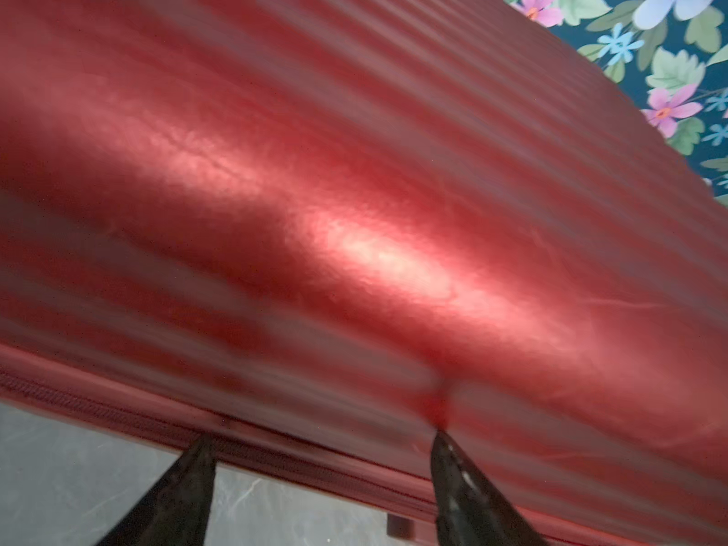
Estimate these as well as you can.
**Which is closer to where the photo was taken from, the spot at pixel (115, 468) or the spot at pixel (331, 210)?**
The spot at pixel (331, 210)

